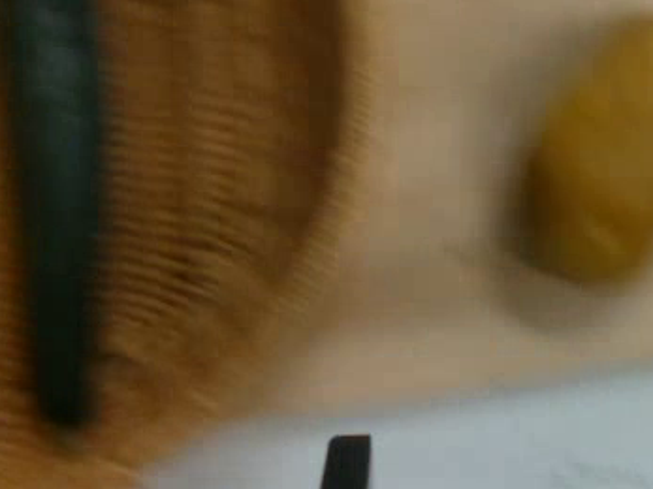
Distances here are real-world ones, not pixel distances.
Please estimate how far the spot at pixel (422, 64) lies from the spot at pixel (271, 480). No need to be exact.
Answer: 155 mm
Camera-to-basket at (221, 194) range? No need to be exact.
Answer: 396 mm
